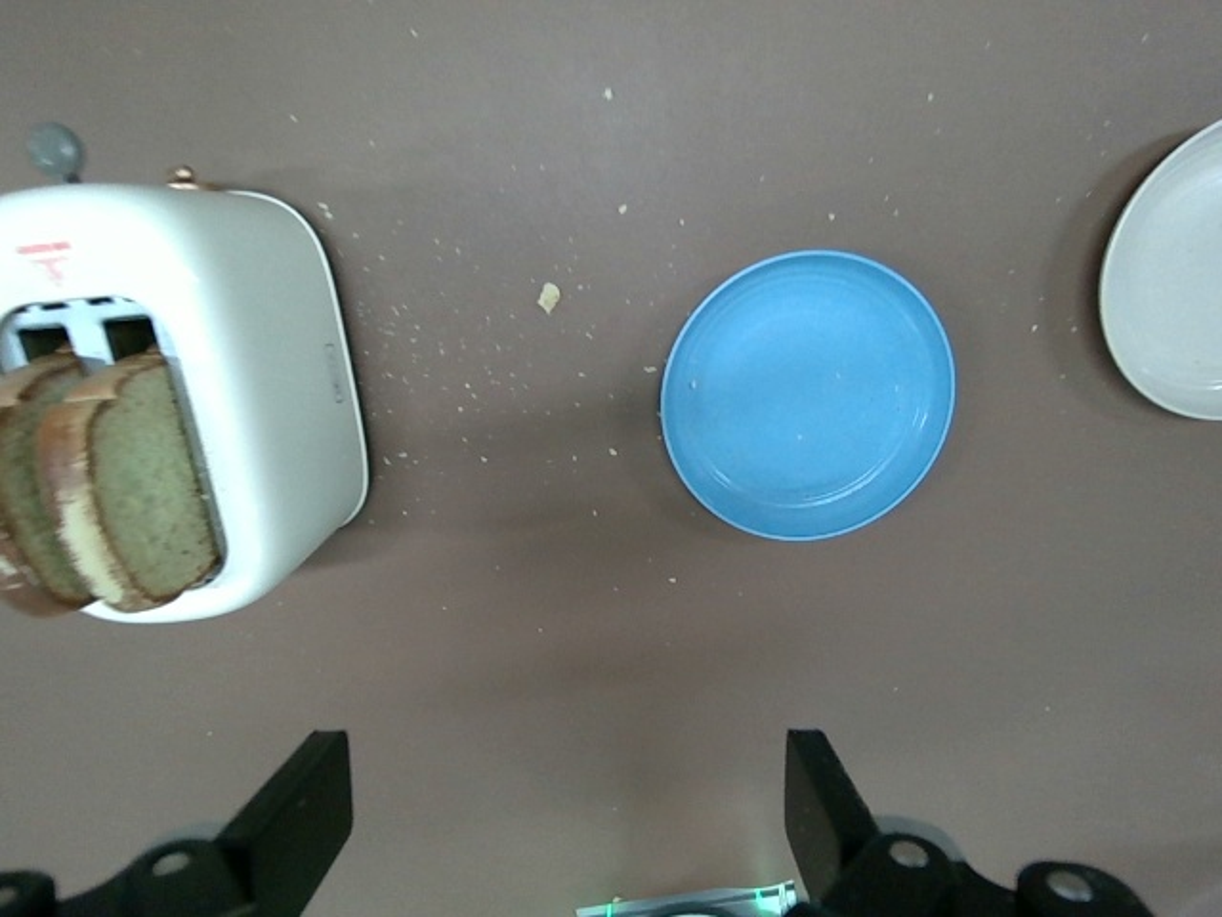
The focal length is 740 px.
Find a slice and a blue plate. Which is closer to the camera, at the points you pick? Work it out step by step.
Slice: pixel (121, 482), depth ≈ 31.3 cm
Blue plate: pixel (808, 383), depth ≈ 51.1 cm
Depths: 31.3 < 51.1
Closer to the camera: slice
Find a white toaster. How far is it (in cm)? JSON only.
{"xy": [214, 277], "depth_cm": 35.2}
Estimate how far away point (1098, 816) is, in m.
0.62
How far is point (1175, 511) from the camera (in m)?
0.54
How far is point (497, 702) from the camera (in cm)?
59.2
